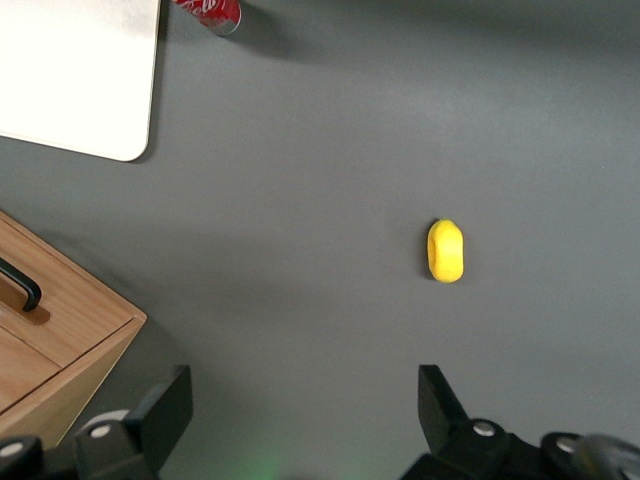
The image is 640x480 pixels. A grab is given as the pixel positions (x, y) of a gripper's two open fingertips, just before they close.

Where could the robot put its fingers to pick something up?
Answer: [[419, 249], [465, 247]]

